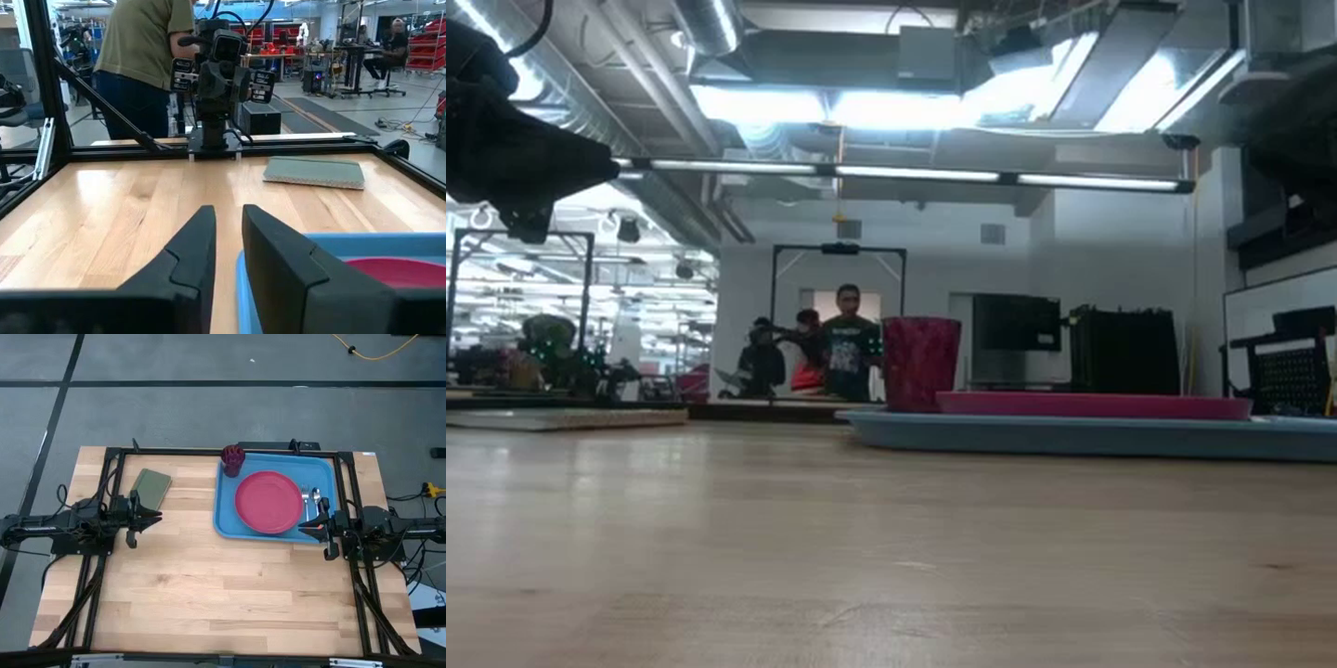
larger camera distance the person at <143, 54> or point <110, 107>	the person at <143, 54>
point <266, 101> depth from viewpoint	61 cm
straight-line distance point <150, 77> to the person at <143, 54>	8 cm
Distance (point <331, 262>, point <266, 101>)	57 cm
